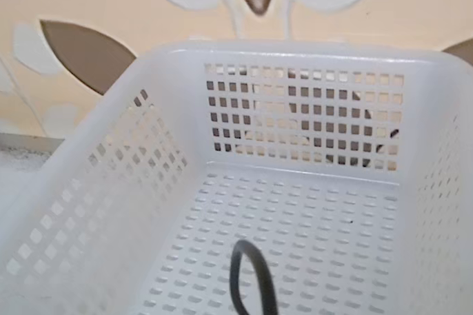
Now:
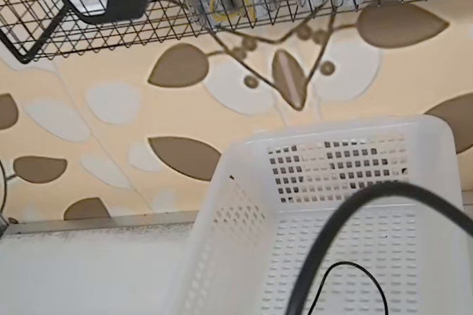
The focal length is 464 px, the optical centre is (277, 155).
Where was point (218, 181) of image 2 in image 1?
[118, 94]
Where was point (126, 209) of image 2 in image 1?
[11, 125]
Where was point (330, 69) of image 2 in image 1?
out of view
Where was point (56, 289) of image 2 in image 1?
out of view
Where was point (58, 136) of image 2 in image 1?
out of view
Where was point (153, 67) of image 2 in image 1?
out of view
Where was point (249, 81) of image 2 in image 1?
out of view
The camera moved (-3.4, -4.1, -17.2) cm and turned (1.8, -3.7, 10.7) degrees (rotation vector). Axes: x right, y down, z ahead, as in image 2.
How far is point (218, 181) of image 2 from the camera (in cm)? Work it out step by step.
Same point in image 1: (118, 94)
Lens distortion: small
Corrected for the turn = (118, 94) rotated by (-1.8, 3.7, -10.7) degrees = (144, 137)
Disparity in x = 144 - 218 = -74 px
Pixels from centre = 144 - 277 = -133 px
Depth = (focal length · move right - pixels from centre · move ahead) / disparity = (464 · (-3.4) - (-133) · (-17.2)) / (-74) = (-1577.6 - 2287.6) / (-74) = -3865.2 / (-74) = 52.2 cm
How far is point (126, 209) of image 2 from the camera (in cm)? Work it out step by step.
Same point in image 1: (11, 125)
Lens distortion: small
Corrected for the turn = (11, 125) rotated by (-1.8, 3.7, -10.7) degrees = (50, 186)
Disparity in x = 50 - 126 = -76 px
Pixels from centre = 50 - 277 = -227 px
Depth = (focal length · move right - pixels from centre · move ahead) / disparity = (464 · (-3.4) - (-227) · (-17.2)) / (-76) = (-1577.6 - 3904.4) / (-76) = -5482 / (-76) = 72.1 cm
